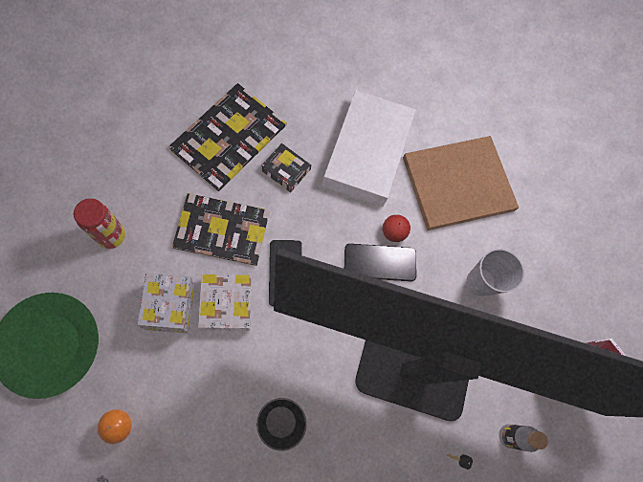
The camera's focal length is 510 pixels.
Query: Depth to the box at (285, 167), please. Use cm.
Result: 113.6
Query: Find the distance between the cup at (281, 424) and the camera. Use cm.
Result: 99.7
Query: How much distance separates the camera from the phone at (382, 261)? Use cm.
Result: 111.2
